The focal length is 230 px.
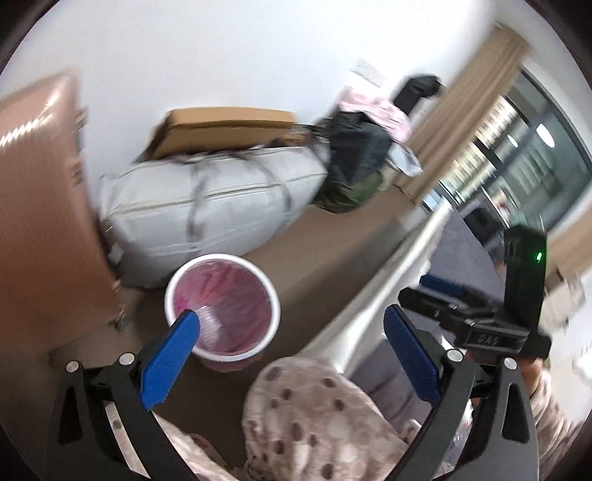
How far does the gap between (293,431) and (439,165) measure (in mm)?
2586

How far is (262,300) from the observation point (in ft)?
1.847

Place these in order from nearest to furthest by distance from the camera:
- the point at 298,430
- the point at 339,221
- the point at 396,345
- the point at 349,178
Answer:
the point at 396,345 → the point at 298,430 → the point at 349,178 → the point at 339,221

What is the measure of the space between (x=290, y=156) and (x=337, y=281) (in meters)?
0.618

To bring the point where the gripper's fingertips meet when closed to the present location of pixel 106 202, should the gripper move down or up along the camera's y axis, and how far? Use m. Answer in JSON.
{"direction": "up", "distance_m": 0.126}

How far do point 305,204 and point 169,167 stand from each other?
0.479 meters

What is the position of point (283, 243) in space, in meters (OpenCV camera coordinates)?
(-0.043, -0.022, 1.051)

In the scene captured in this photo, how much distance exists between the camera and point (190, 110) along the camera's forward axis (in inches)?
15.14

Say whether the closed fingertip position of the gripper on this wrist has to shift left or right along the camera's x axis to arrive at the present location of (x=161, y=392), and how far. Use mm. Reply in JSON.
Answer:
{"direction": "left", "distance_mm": 51}

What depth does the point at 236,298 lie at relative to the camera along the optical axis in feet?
2.050

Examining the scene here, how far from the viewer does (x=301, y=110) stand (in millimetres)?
862

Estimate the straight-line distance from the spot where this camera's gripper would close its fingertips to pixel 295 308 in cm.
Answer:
78.2

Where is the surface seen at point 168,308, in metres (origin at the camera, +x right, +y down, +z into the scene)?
(-0.263, 0.126, 0.416)

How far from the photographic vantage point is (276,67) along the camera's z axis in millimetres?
582

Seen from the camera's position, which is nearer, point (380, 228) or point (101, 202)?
point (101, 202)

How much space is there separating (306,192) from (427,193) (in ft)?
6.679

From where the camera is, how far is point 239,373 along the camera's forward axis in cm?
64.6

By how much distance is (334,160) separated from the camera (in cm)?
111.7

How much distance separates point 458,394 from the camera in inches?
1.77

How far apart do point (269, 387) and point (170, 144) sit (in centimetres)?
53.7

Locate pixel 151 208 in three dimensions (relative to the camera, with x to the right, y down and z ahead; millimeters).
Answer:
(-287, -81, 392)

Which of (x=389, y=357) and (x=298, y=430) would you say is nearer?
(x=298, y=430)

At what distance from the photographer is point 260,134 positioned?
0.587m

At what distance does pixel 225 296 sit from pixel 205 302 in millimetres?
77

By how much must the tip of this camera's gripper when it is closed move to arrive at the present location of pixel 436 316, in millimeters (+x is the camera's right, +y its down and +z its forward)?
(109, 16, 11)

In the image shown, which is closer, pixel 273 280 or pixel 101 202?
pixel 101 202

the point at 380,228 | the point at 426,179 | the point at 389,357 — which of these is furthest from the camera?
the point at 426,179
